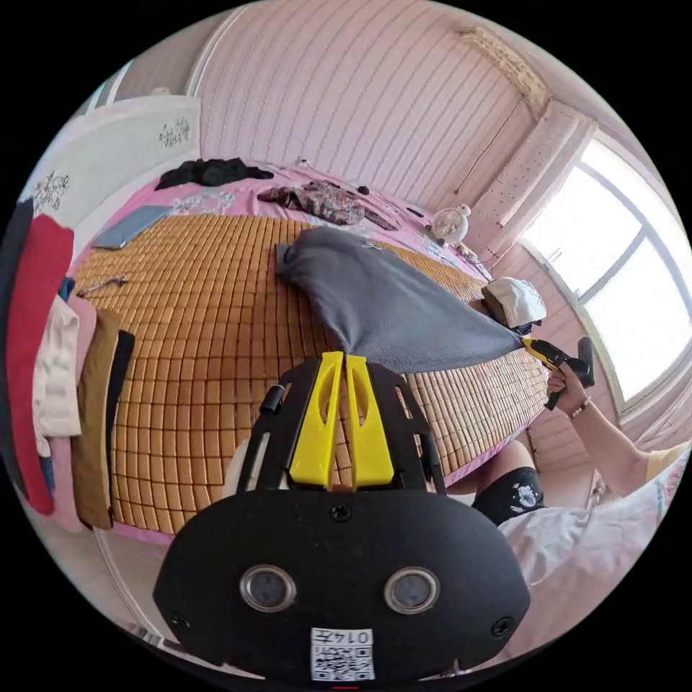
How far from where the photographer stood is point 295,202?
25.81 inches

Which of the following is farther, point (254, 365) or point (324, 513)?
point (254, 365)

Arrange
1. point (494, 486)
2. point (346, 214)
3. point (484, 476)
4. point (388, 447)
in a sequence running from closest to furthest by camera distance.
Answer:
point (388, 447) < point (494, 486) < point (484, 476) < point (346, 214)

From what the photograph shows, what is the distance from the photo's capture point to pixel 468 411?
0.456 meters

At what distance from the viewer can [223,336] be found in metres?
0.318

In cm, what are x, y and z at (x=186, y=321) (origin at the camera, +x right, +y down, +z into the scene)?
(-30.5, -5.8, 30.4)

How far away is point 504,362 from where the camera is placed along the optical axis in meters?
0.673

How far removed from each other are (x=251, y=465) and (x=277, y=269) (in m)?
0.471

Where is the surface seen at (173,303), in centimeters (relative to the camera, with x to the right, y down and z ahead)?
(-35.2, -9.7, 30.7)

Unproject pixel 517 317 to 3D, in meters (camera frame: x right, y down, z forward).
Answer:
(0.697, -0.144, 0.663)

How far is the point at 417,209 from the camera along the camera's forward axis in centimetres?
149.0

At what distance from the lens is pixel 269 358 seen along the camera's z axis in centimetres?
33.1

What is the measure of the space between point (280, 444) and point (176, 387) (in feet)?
0.989

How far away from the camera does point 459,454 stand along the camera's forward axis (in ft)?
1.232

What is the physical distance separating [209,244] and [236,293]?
0.737ft

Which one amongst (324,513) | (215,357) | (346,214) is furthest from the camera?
(346,214)

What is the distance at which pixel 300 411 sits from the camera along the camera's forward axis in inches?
3.20

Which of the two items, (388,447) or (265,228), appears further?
(265,228)

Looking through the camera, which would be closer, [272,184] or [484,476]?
[484,476]

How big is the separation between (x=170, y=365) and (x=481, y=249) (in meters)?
2.308

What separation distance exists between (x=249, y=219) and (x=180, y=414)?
616 millimetres

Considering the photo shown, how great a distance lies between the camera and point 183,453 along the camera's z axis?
0.674 feet

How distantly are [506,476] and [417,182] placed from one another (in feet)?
7.148
